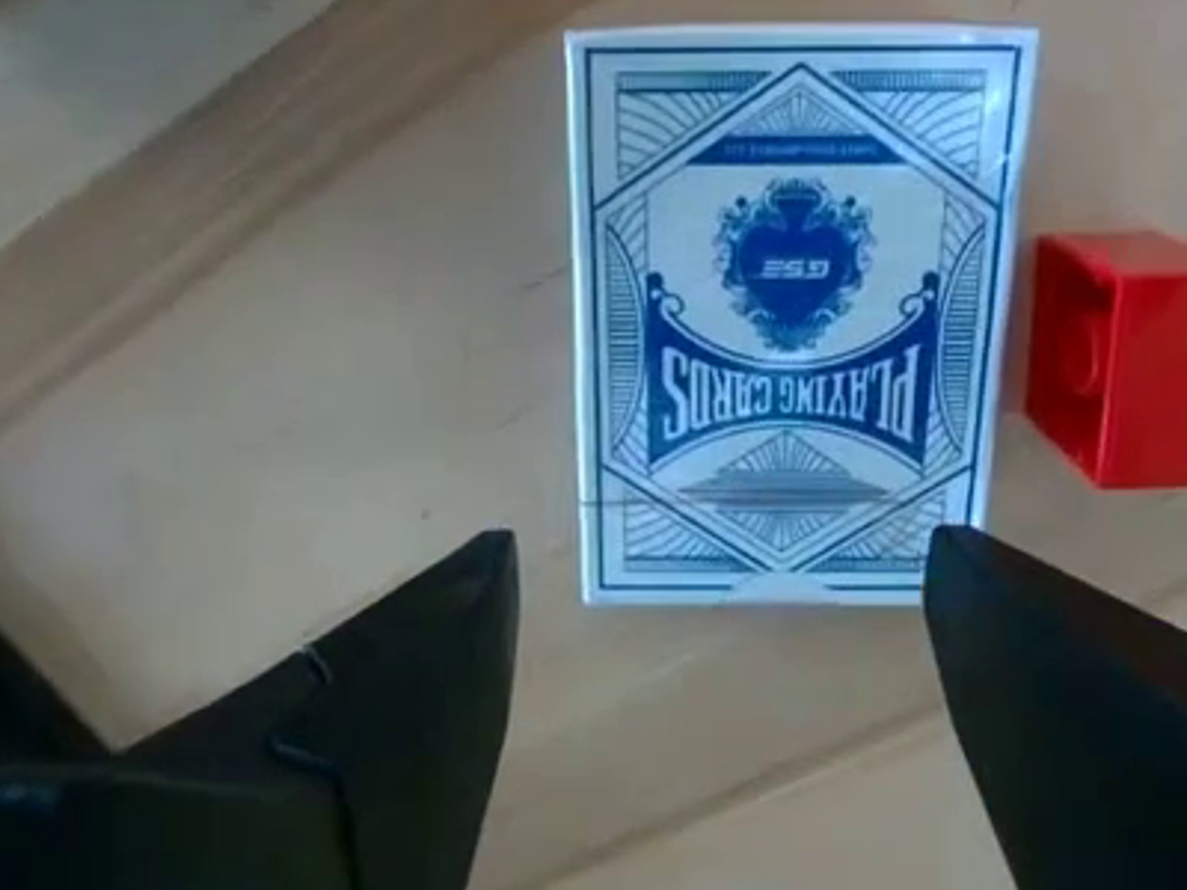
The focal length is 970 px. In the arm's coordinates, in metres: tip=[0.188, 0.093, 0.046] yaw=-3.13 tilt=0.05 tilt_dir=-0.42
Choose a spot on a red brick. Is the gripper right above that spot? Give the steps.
Red brick: at (1146, 363)
Where the gripper would land: (720, 430)
Error right in the picture ≈ 0.058 m
Error up in the picture ≈ 0.015 m
Picture right, in the arm's axes = (cos(yaw), sin(yaw)) = (cos(-3.13), sin(-3.13)) = (-1.000, -0.012)
Picture up, in the arm's axes = (-sin(yaw), cos(yaw)) = (0.012, -1.000)
Move = error right × picture right + error up × picture up = 0.058 × (-1.000, -0.012) + 0.015 × (0.012, -1.000) = (-0.058, -0.016) m
Target = tip + move = (0.188, 0.093) + (-0.058, -0.016) = (0.130, 0.077) m
Length of the move = √((-0.058)² + (-0.016)²) = 0.060 m
Lined up (within 0.02 m)? 0.060 ≥ 0.02, so no
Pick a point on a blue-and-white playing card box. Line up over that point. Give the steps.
Blue-and-white playing card box: at (799, 315)
Where the gripper would land: (720, 430)
Error right in the picture ≈ 0.011 m
Error up in the picture ≈ 0.019 m
Picture right, in the arm's axes = (cos(yaw), sin(yaw)) = (cos(-3.13), sin(-3.13)) = (-1.000, -0.012)
Picture up, in the arm's axes = (-sin(yaw), cos(yaw)) = (0.012, -1.000)
Move = error right × picture right + error up × picture up = 0.011 × (-1.000, -0.012) + 0.019 × (0.012, -1.000) = (-0.011, -0.019) m
Target = tip + move = (0.188, 0.093) + (-0.011, -0.019) = (0.177, 0.074) m
Length of the move = √((-0.011)² + (-0.019)²) = 0.022 m
Lined up before the move (within 0.02 m)? 0.022 ≥ 0.02, so no
